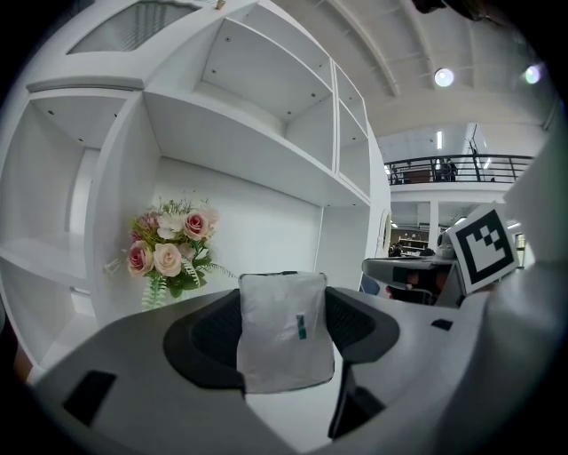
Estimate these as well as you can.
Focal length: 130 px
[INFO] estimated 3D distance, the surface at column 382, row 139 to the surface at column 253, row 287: 653 cm
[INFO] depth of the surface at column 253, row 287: 8 cm
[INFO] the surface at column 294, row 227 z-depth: 56 cm
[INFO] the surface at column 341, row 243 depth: 57 cm
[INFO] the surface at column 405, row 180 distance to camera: 331 cm
